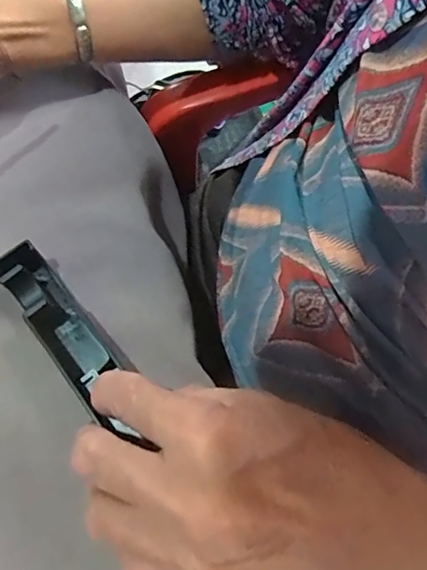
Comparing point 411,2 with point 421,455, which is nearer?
point 411,2

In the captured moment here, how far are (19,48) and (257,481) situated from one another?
0.272m

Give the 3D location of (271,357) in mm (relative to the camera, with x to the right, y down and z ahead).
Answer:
(33, 38, 300)

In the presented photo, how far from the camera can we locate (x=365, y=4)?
0.217 metres

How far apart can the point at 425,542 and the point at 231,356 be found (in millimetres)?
158

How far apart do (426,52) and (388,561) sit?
188mm

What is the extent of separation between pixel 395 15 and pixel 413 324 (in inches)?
5.26

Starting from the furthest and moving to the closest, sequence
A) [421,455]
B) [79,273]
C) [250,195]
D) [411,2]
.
[250,195]
[79,273]
[421,455]
[411,2]

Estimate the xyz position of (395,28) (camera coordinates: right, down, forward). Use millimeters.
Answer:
(78, -109, 194)

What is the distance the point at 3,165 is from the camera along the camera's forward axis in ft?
1.057

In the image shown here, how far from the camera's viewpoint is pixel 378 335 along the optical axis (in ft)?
0.811

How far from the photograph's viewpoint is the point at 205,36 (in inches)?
12.52

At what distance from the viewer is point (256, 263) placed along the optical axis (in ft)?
0.997

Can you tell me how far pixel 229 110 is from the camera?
38.8 cm

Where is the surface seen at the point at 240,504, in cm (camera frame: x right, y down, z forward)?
(0.9, 7.2, 19.0)

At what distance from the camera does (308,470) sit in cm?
19.8

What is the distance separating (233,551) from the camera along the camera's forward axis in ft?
0.633

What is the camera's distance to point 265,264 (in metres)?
0.295

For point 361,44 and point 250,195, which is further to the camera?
point 250,195

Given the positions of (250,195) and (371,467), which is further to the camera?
(250,195)

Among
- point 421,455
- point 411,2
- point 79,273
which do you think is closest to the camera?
point 411,2

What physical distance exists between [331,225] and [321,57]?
0.098 meters

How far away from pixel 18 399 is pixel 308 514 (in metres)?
0.153
